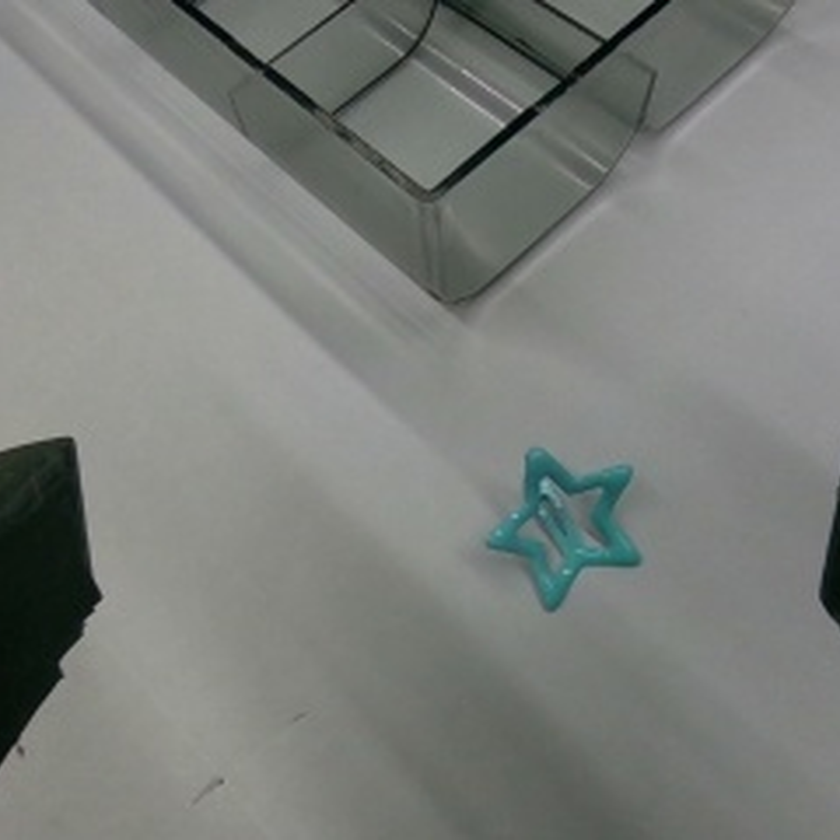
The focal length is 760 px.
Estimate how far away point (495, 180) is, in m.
0.129
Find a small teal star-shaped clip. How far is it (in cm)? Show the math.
Location: (554, 484)
Endpoints: (505, 521), (635, 548)
Apparent size = sqrt((635 - 505)^2 + (548 - 521)^2) = 133 px
True size: about 2.5 cm
Distance = focal length * true size / apparent size = 760 * 2.5 / 133 = 14.3 cm
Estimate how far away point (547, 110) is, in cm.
12.5
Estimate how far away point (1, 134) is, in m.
0.197
